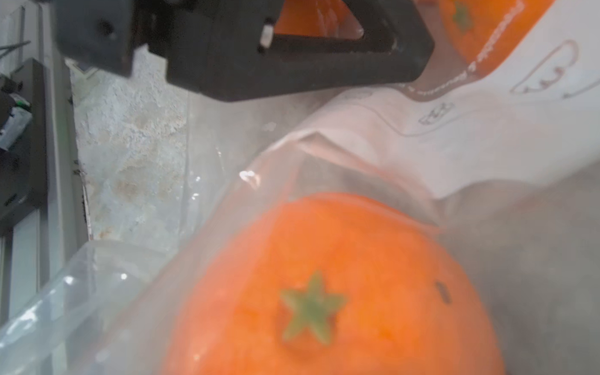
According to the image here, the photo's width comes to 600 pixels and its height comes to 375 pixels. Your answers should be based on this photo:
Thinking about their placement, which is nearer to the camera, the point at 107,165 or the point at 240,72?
the point at 240,72

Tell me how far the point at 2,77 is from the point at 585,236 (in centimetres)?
47.7

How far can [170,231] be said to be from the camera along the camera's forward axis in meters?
0.17

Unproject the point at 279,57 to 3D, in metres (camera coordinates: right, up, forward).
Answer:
(-0.006, 0.036, 0.084)

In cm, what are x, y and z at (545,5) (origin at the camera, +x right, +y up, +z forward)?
(6.9, 4.8, 7.0)

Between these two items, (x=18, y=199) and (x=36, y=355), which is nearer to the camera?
(x=36, y=355)

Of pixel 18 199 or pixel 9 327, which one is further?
pixel 18 199

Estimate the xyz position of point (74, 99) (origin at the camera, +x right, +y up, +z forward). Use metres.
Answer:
(-0.208, 0.078, 0.293)

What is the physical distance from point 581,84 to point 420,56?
0.05 meters

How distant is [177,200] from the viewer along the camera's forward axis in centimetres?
18.1

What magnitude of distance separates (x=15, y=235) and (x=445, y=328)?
11.38 inches

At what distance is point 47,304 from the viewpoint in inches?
7.44

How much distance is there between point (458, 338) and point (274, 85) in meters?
0.08

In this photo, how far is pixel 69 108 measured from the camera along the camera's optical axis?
297mm

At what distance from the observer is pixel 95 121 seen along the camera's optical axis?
26.1 cm

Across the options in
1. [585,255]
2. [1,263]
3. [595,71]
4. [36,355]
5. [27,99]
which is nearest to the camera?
[595,71]

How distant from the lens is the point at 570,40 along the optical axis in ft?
0.22

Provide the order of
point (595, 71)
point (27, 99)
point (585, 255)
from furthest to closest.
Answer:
point (27, 99), point (585, 255), point (595, 71)

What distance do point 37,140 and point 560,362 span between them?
0.36 m

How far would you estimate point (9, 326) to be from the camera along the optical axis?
0.19 meters

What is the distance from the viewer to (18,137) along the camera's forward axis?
0.898 feet

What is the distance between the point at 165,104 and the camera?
0.23 meters

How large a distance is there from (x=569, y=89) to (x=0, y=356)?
0.29 metres
